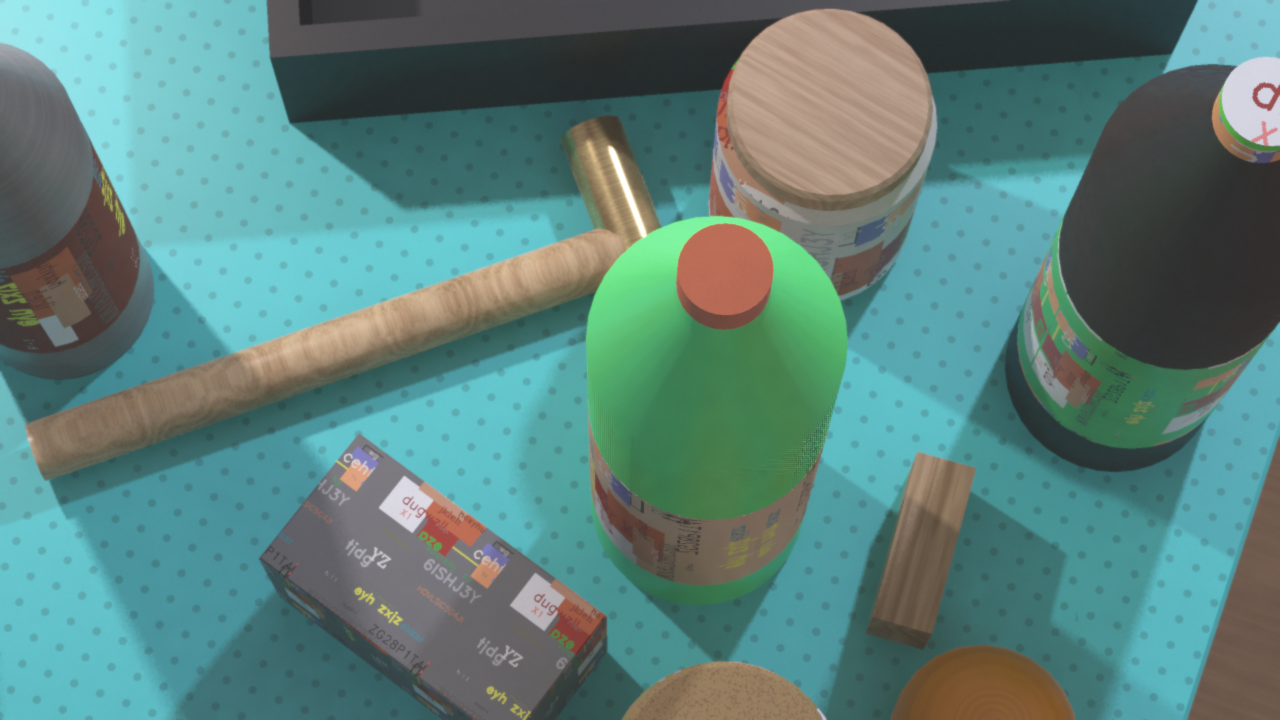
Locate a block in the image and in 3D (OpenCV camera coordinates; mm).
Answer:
[920, 551], at (112, 76, 1176)

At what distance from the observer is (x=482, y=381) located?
1229 millimetres

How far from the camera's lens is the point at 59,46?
49.96 inches

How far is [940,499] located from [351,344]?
247 mm

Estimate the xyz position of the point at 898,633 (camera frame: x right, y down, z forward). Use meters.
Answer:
(0.103, 0.109, 1.183)

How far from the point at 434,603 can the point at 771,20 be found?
27.4 cm

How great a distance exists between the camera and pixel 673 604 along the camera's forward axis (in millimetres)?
1204

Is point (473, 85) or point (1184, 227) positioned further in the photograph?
point (473, 85)

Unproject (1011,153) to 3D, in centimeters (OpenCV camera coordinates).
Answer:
(15.8, -8.8, 125.9)

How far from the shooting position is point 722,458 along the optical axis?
38.49 inches

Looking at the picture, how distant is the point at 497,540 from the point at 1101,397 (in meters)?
0.237

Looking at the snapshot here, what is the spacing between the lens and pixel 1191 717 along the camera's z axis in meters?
2.109

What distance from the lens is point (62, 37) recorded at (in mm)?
1270

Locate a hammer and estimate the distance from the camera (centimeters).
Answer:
[374,325], 120.9 centimeters

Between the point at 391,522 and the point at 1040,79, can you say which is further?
the point at 1040,79

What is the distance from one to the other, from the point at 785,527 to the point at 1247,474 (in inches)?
8.63

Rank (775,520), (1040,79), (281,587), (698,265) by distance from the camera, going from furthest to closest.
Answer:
(1040,79) > (281,587) > (775,520) > (698,265)

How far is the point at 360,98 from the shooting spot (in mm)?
1240

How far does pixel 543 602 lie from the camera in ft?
3.701
